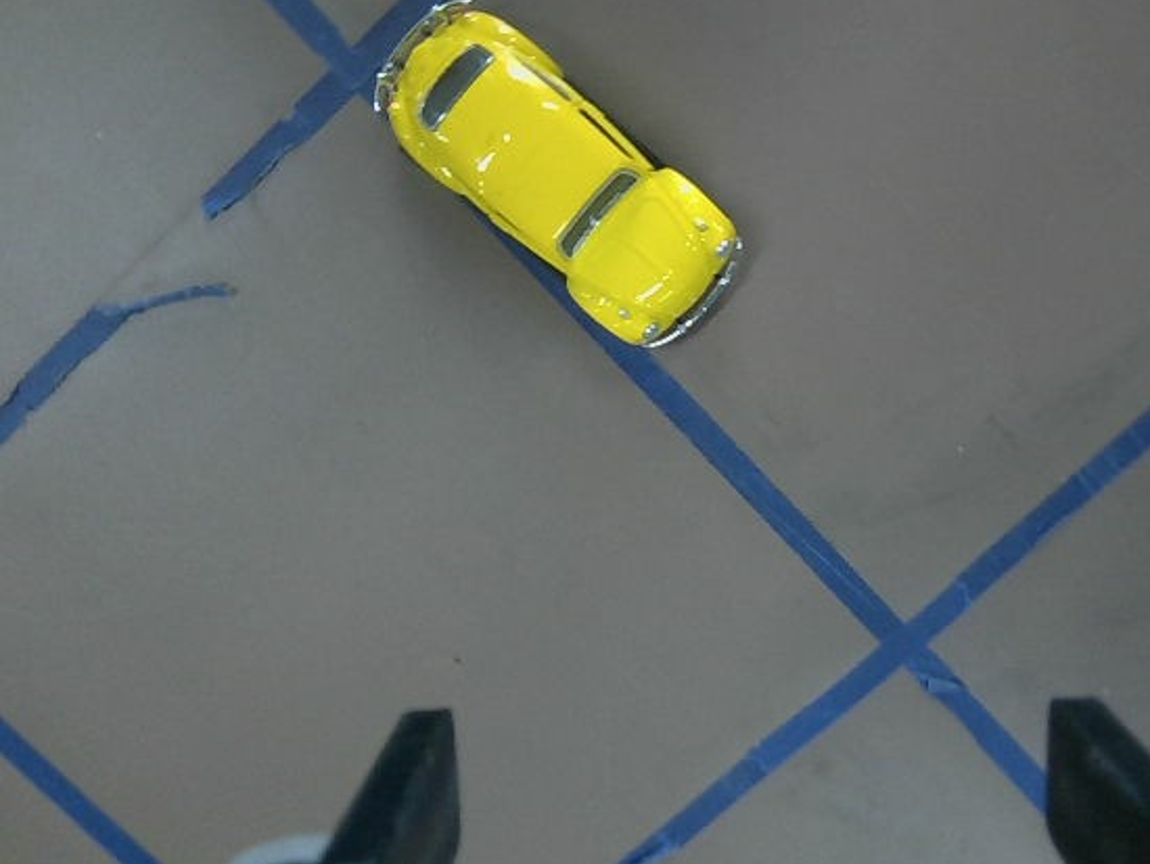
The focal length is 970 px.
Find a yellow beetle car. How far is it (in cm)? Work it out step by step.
Location: (481, 107)
Edges: (507, 231), (606, 118)
Apparent span = √((606 − 507)² + (231 − 118)²) = 150 px
Real span ≈ 4.2 cm
Distance from the camera = focal length × real span ÷ apparent span = 970 × 4.2 ÷ 150 = 27.2 cm
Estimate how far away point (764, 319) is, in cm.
30.0
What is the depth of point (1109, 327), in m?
0.299
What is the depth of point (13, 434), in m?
0.306
